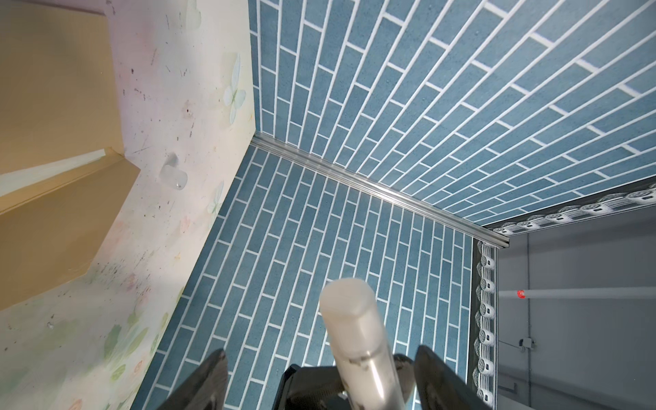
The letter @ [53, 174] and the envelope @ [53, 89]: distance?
Roughly 5.8 cm.
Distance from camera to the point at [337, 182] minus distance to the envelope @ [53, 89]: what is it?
Roughly 61.0 cm farther from the camera.
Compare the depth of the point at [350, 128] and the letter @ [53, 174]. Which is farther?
That's the point at [350, 128].
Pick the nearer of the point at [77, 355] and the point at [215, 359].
Going with the point at [215, 359].
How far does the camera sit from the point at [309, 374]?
14.8 cm from the camera.
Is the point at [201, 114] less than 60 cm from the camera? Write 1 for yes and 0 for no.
1
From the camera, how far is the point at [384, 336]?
About 9.5 cm.
